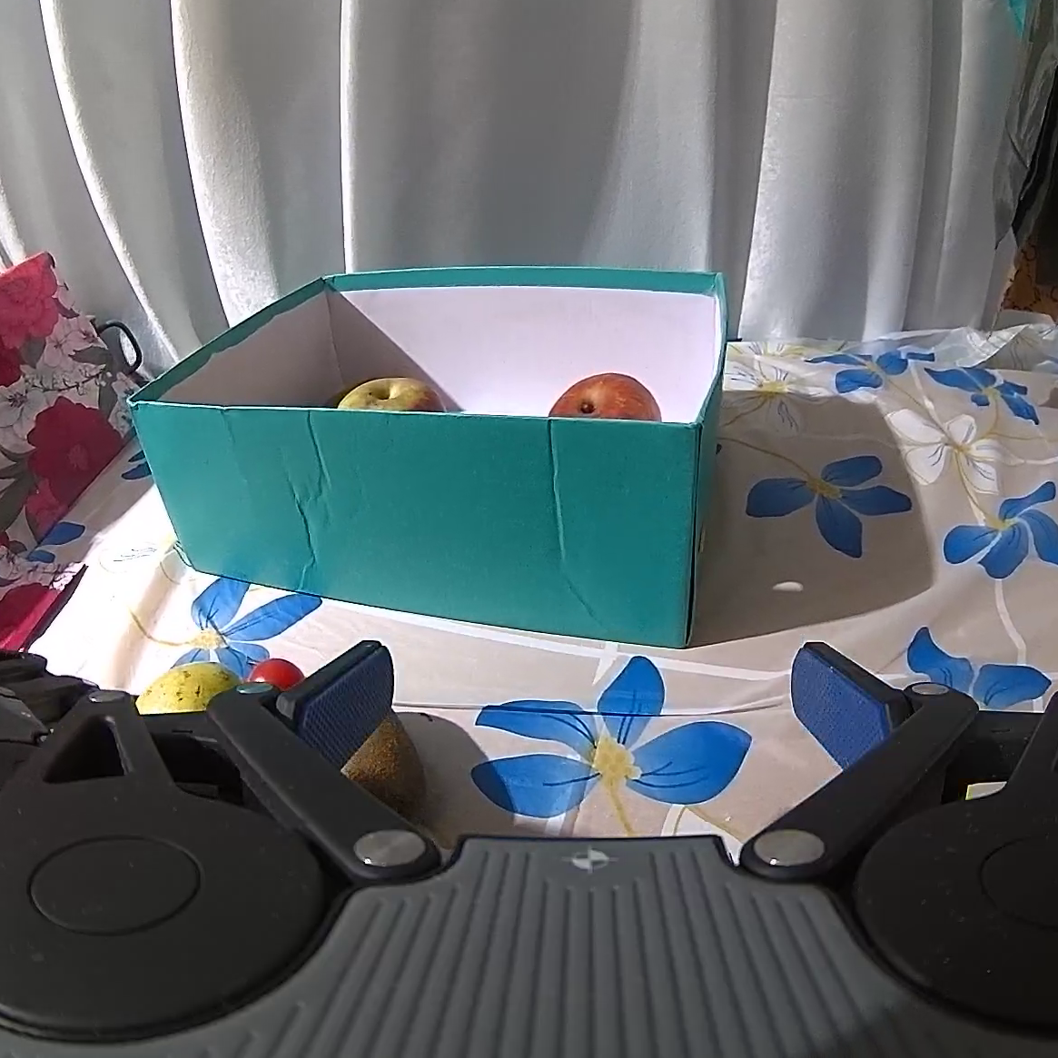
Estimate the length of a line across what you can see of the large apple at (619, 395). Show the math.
True size ≈ 5.2 cm
Endpoints: (562, 394), (653, 397)
Size in pixels = √((653 - 562)² + (397 - 394)²) = 91 px
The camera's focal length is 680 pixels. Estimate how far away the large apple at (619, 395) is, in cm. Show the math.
Depth = focal length × true size / size in pixels = 680 × 5.2 / 91 = 38.9 cm
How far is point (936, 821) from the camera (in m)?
0.06
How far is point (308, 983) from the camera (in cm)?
3.7
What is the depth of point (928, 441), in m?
0.43
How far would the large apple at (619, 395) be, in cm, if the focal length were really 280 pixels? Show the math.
Depth = focal length × true size / size in pixels = 280 × 5.2 / 91 = 16.0 cm
